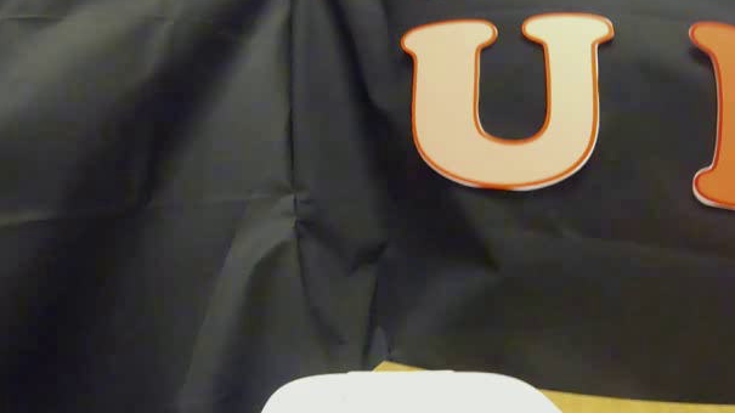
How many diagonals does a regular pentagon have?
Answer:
A regular pentagon has five diagonals.
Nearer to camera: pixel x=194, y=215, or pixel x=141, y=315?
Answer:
Between pixel x=194, y=215 and pixel x=141, y=315, the one that comes first in depth is pixel x=141, y=315.
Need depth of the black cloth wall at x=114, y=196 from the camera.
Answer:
The photo places the black cloth wall at x=114, y=196 at a depth of 0.53 metres.
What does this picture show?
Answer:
A wrinkled black sheet with a pale letter U and part of an orange letter on it, above a yellowish strip and a rounded white shape at the bottom edge.
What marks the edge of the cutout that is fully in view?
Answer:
An orange outline
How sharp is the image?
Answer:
Slightly soft and grainy
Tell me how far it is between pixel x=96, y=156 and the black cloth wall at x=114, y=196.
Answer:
A straight line from pixel x=96, y=156 to the black cloth wall at x=114, y=196 would be 0.08 metres long.
